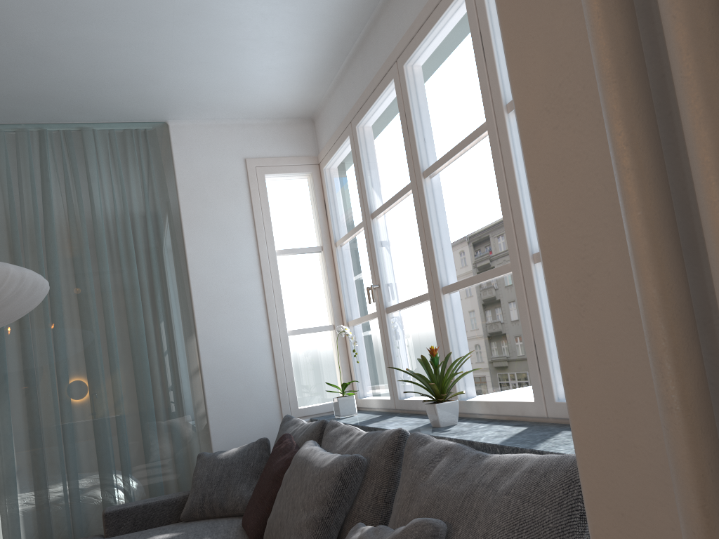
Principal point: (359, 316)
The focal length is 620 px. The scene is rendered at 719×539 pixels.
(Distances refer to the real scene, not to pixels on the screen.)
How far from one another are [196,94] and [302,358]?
28.0 metres

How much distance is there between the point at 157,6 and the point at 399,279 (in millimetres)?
24563

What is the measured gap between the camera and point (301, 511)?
6.85 ft

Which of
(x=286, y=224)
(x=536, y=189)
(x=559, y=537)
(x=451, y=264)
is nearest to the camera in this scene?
(x=536, y=189)

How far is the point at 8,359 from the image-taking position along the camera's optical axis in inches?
136

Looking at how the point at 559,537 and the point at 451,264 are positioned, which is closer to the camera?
the point at 559,537

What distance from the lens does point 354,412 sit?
143 inches

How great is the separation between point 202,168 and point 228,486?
1.98 metres

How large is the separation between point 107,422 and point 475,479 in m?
2.79

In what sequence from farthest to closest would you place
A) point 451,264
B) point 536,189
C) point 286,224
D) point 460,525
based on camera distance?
point 451,264, point 286,224, point 460,525, point 536,189

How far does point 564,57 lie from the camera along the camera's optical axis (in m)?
0.47

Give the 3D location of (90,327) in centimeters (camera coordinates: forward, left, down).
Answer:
(361, 156, 7)

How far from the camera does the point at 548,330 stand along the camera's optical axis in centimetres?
1767

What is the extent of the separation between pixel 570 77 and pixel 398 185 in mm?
26795

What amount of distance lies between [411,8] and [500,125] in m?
0.90

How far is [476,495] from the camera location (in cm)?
134

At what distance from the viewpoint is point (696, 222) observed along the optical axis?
1.24 ft

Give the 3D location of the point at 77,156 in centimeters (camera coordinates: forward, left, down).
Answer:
(371, 168, -95)

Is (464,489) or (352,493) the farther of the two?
(352,493)

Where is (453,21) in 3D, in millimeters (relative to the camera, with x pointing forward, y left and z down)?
(31018, -4683, -14732)

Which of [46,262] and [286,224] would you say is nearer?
[46,262]

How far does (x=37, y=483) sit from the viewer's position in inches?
135

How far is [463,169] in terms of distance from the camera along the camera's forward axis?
84.6 ft
